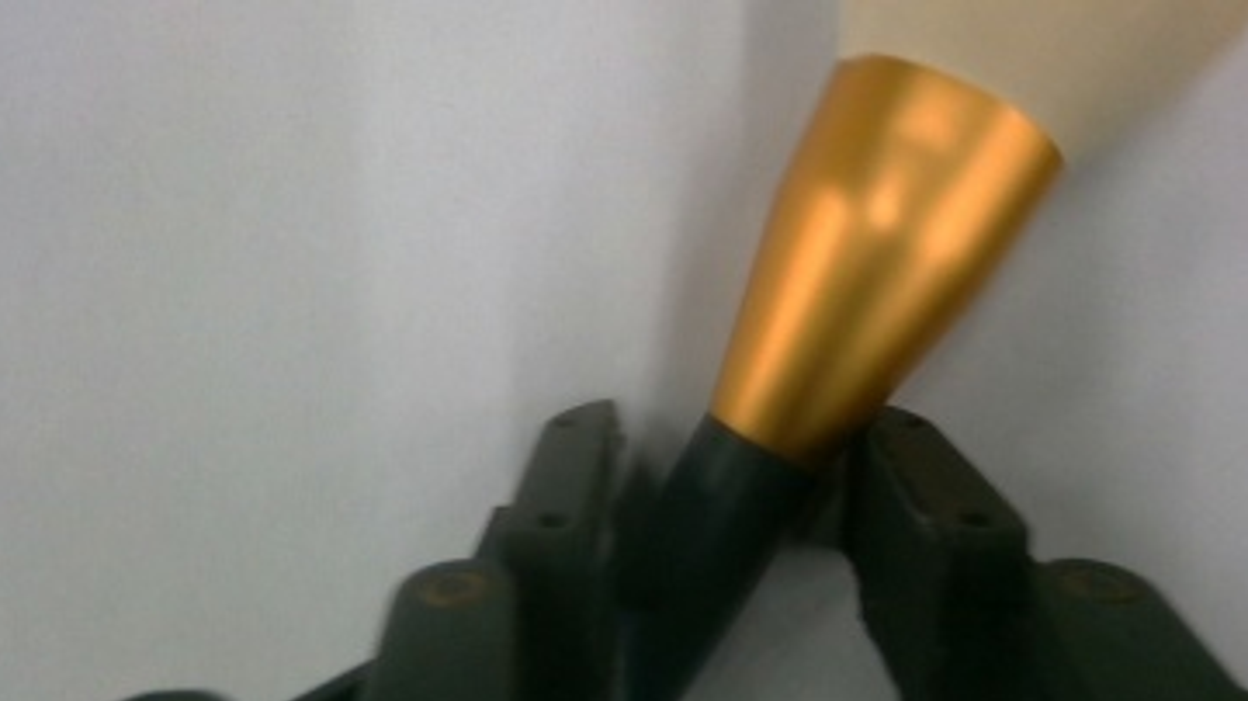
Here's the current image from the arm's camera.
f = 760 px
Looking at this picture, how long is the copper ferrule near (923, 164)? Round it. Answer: 5 cm
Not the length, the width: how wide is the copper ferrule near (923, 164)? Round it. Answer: 2 cm
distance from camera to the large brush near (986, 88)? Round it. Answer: 9 cm
